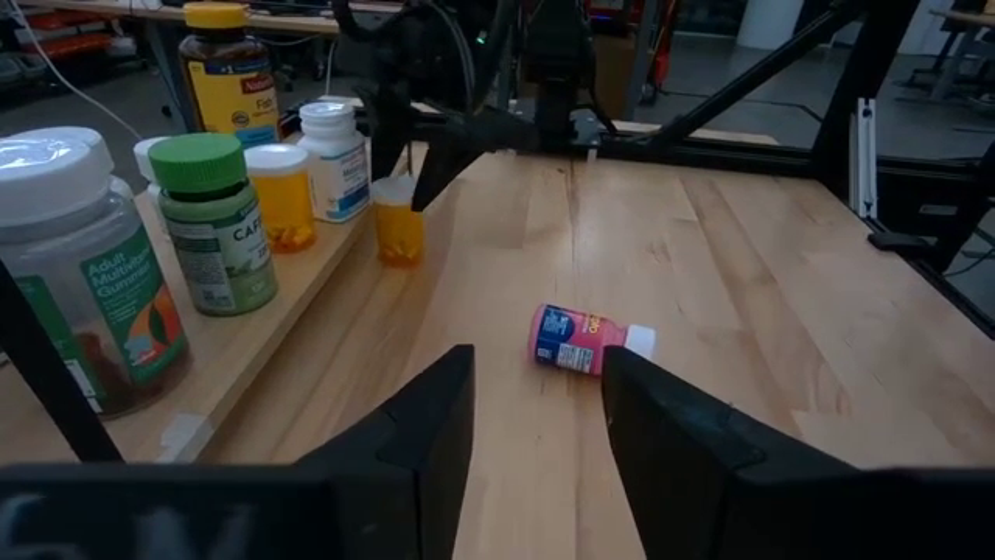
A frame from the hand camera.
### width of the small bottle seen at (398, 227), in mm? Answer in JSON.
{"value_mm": 38}

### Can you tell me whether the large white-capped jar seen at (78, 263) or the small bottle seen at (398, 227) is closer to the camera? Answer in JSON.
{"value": "large white-capped jar"}

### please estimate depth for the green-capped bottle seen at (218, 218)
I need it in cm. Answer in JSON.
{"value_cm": 26.1}

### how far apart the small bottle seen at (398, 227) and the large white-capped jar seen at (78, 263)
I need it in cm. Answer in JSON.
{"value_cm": 23.2}

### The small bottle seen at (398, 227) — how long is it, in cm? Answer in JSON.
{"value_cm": 7.4}

